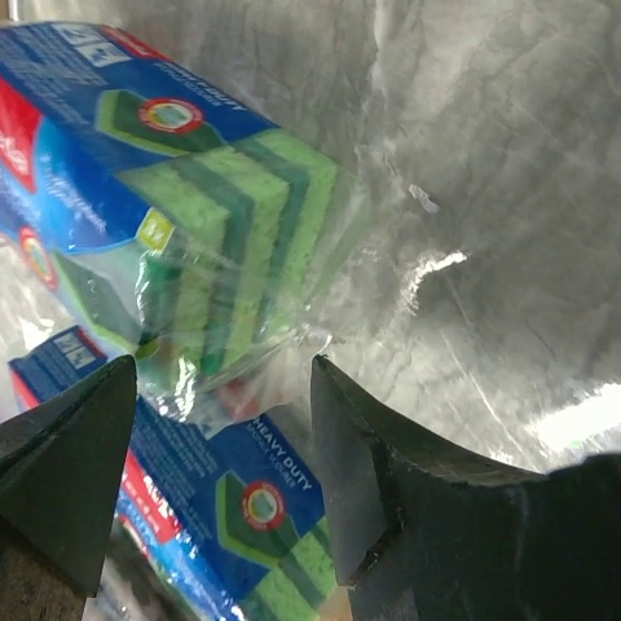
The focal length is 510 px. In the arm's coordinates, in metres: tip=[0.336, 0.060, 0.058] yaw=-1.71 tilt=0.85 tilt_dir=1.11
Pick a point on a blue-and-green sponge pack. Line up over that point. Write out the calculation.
Blue-and-green sponge pack: at (153, 193)
Spot straight below the gripper: (320, 309)
Offset right in the picture ≈ -0.015 m
Offset up in the picture ≈ 0.052 m
Picture right, in the arm's axes = (cos(yaw), sin(yaw)) = (cos(-1.71), sin(-1.71)) = (-0.139, -0.990)
Picture up, in the arm's axes = (-sin(yaw), cos(yaw)) = (0.990, -0.139)
Move = offset right · picture right + offset up · picture up = -0.015 · (-0.139, -0.990) + 0.052 · (0.990, -0.139) = (0.054, 0.008) m
Target = tip + move = (0.336, 0.060) + (0.054, 0.008) = (0.390, 0.068) m
Distance to move = √(0.054² + 0.008²) = 0.055 m
Already lined up (within 0.02 m)? 0.055 ≥ 0.02, so no
